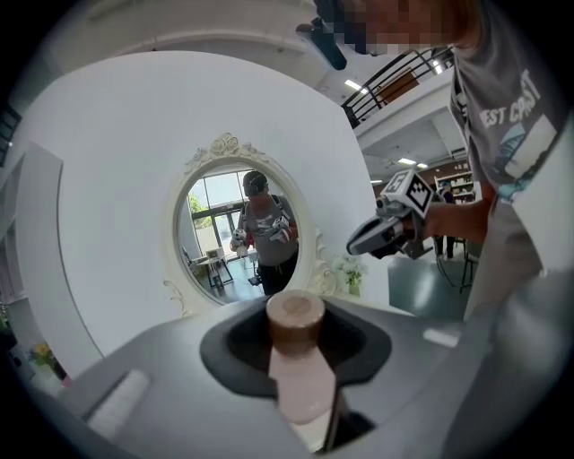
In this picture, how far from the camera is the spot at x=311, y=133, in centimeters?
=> The depth is 62.6 centimeters.
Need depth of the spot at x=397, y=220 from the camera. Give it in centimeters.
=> Depth: 20.5 centimeters.
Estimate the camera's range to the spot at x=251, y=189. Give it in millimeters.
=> Approximately 486 millimeters.
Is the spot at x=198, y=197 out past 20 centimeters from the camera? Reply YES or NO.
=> YES
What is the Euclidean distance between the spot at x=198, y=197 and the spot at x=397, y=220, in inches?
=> Around 22.3 inches.
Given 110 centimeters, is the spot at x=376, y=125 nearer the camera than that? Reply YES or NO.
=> NO
